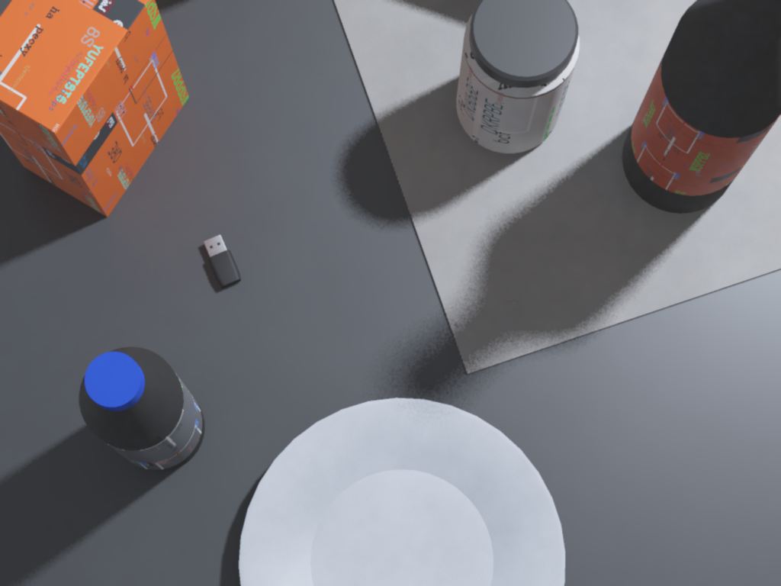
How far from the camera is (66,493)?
38.10 inches

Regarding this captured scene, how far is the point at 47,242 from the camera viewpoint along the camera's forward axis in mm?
1007

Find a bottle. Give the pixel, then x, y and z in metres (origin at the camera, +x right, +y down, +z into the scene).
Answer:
[141,409], at (-0.136, 0.064, 0.831)

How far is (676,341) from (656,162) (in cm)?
12.3

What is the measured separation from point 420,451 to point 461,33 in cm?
28.9

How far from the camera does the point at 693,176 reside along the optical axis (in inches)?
36.80

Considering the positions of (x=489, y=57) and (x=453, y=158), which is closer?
(x=489, y=57)

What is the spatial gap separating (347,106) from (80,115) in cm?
21.9

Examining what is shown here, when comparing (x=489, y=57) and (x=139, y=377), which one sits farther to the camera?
(x=489, y=57)

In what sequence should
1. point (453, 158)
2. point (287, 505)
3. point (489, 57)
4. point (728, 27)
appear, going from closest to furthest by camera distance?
point (728, 27), point (489, 57), point (287, 505), point (453, 158)

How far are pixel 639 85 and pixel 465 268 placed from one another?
175mm

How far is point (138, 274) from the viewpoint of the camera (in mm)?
1002

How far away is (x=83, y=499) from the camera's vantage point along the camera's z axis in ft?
3.172

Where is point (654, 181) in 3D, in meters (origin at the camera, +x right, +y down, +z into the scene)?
(0.169, -0.071, 0.972)

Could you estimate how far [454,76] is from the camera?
103.3 centimetres

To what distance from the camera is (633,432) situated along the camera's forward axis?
97.7 centimetres

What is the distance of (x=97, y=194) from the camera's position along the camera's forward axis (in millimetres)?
968

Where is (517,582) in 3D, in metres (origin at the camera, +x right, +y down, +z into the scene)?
(0.079, 0.180, 0.945)
